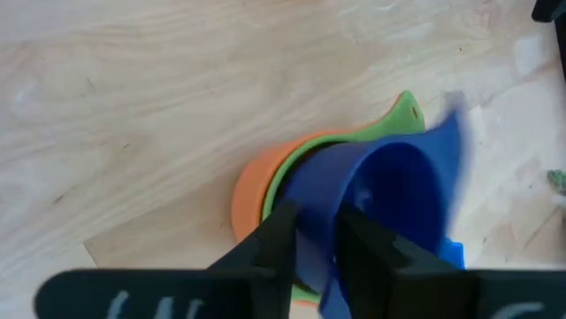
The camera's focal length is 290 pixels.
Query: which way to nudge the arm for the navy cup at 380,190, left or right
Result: right
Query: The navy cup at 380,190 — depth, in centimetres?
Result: about 14.2 cm
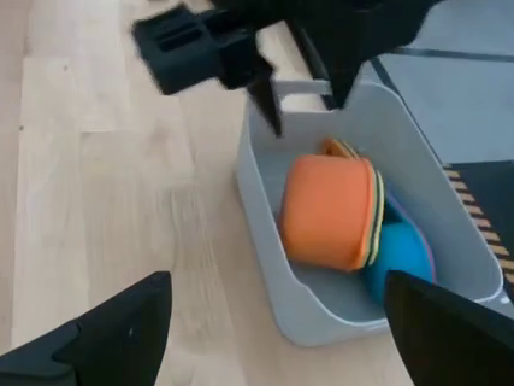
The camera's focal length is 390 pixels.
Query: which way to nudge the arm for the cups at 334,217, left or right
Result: right
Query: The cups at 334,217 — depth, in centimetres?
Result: about 25.6 cm
